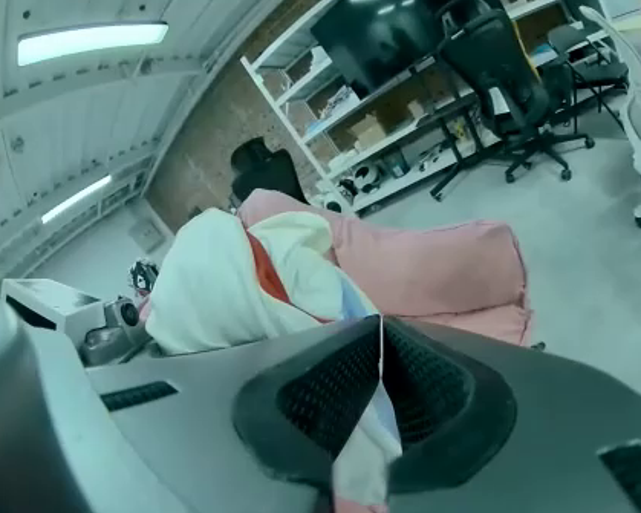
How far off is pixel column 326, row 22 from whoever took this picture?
From the lens, pixel column 326, row 22 is about 46.6 inches away.
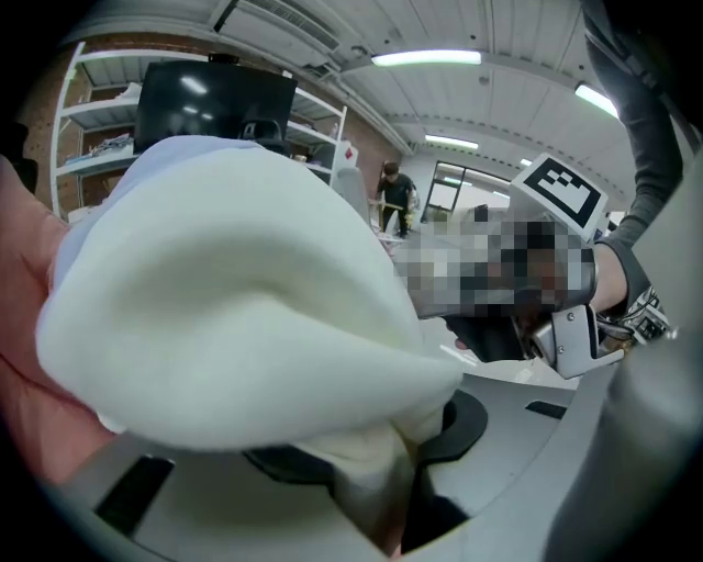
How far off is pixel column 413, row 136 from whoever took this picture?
From the lens, pixel column 413, row 136 is about 151.1 inches away.
